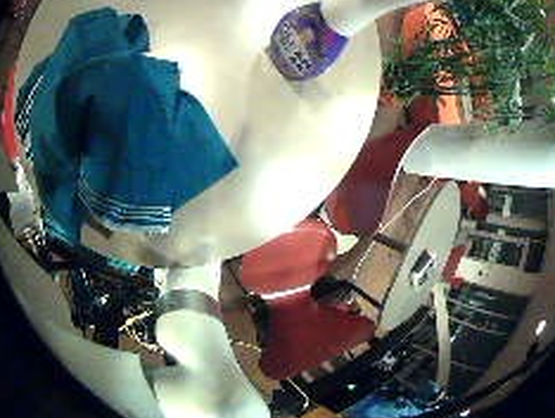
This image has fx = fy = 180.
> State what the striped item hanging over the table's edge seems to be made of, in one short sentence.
It seems to be made of woven fabric.
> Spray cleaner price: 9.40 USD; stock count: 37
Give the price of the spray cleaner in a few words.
9.40 USD
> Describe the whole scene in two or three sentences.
A wide-angle view looks onto a round white table holding a blue-green striped cloth and a white bottle with a purple label. Beside it are red seating, another round surface seen at a tilt, and green foliage in the upper right corner. Cables and dark equipment clutter the area underneath and around the table.
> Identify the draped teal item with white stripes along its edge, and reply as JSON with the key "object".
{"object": "cloth"}
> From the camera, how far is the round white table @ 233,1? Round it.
16 cm
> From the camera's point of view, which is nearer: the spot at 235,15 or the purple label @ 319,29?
The purple label @ 319,29
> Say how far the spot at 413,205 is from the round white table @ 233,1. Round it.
253 cm
